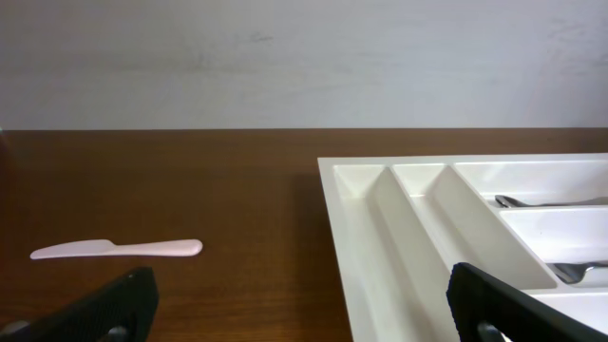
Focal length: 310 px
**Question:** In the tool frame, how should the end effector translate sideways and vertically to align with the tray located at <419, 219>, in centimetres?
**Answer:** 11.7 right, 11.1 down

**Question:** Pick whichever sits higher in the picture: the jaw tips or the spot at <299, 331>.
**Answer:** the jaw tips

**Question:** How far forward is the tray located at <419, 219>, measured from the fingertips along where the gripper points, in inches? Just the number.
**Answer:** 7.5

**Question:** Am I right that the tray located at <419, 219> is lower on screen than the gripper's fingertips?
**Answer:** no

